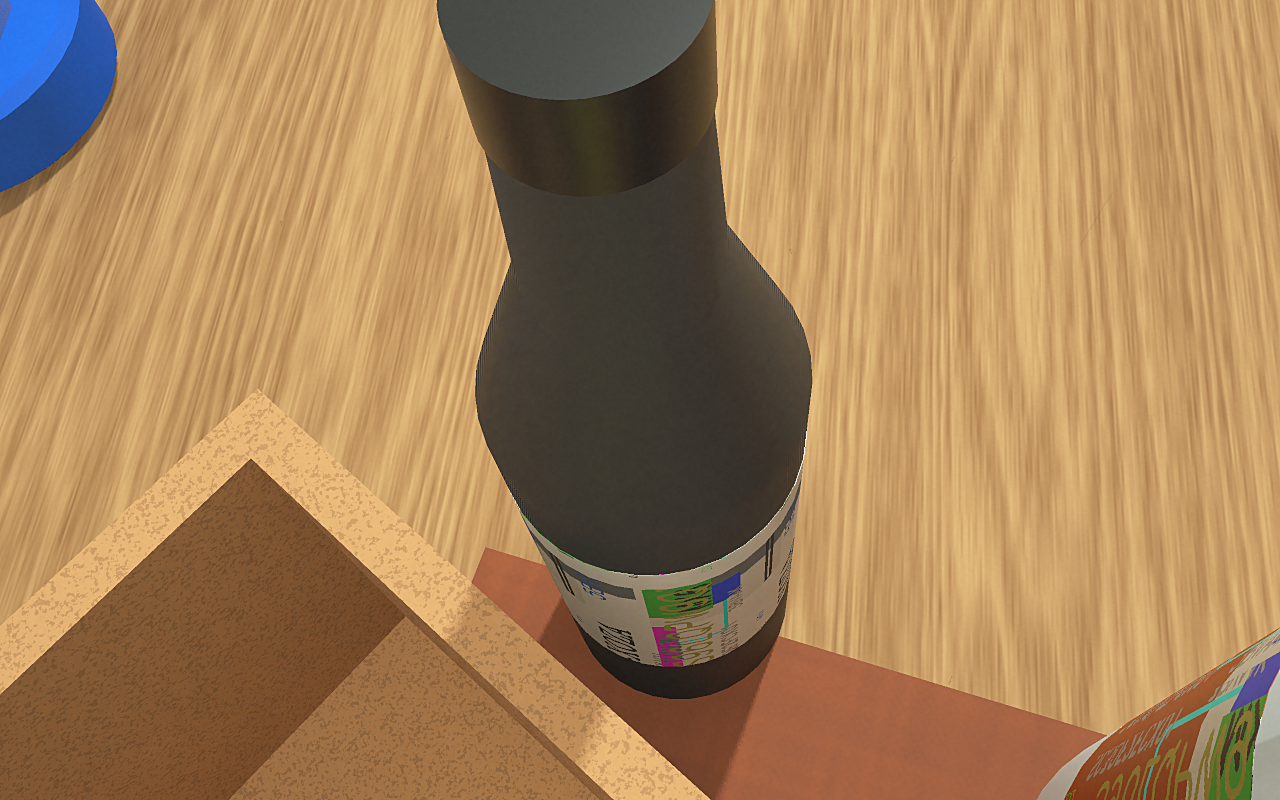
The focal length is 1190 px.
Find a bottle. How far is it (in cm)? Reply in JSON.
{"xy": [633, 337], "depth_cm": 16.6}
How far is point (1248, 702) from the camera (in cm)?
17.1
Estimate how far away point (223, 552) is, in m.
0.243
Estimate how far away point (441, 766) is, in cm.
31.8
